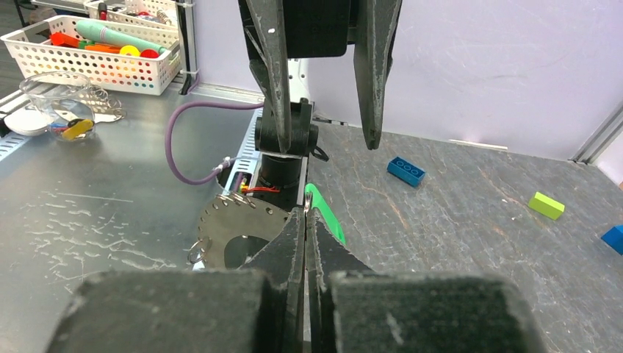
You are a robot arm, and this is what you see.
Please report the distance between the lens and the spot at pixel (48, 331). 31.6 cm.
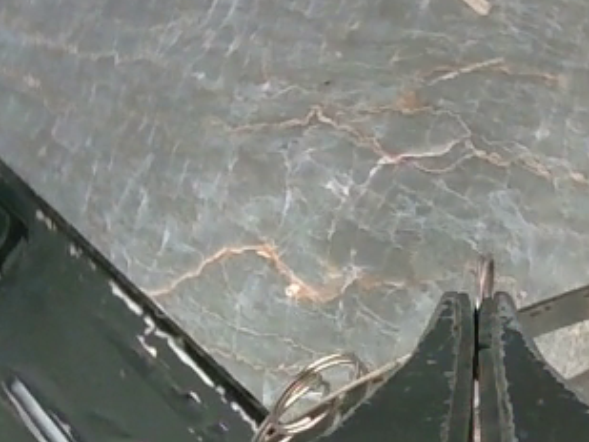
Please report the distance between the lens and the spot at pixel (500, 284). 29.7 cm.
